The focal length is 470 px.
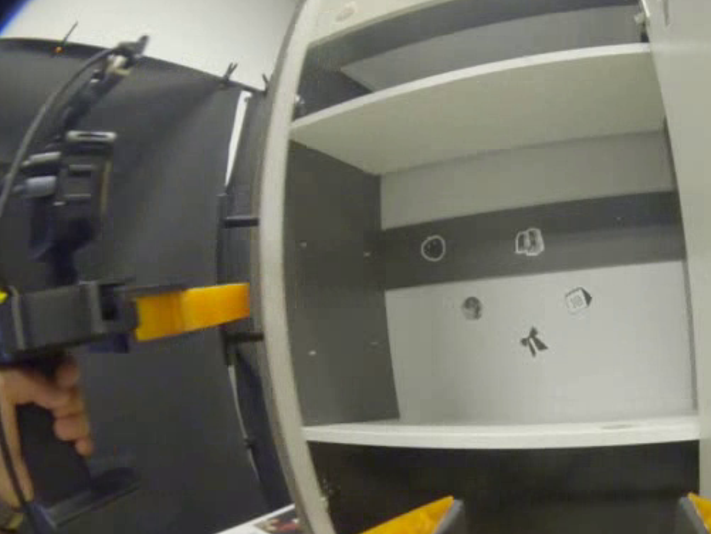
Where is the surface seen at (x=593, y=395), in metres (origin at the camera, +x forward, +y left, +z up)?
(0.558, -0.333, -0.210)

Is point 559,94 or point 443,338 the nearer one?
point 559,94

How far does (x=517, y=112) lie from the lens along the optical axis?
527 millimetres

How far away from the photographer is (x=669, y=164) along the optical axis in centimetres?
50.6

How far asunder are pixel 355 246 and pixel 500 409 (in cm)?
36.9

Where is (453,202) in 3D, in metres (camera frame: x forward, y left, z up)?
(0.708, -0.150, 0.116)

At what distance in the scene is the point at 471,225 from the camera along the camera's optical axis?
687 mm

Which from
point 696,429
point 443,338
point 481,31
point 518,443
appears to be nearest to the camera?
point 696,429

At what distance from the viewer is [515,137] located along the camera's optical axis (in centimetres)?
60.3

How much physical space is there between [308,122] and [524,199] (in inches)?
13.36

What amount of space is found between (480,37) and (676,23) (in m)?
0.401

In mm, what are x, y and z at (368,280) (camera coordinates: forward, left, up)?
(742, -21, -24)

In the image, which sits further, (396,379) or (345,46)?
(396,379)

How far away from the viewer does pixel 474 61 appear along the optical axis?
2.111ft

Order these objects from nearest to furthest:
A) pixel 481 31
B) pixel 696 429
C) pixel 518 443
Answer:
pixel 696 429 < pixel 518 443 < pixel 481 31

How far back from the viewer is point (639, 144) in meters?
0.534

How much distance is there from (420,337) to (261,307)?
28.8 centimetres

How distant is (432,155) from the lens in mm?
698

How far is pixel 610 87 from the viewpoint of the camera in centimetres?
42.8

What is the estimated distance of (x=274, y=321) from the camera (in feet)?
1.841

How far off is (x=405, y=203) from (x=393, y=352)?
0.281 meters

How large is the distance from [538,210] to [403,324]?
301 millimetres

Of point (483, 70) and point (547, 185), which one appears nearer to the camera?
point (483, 70)
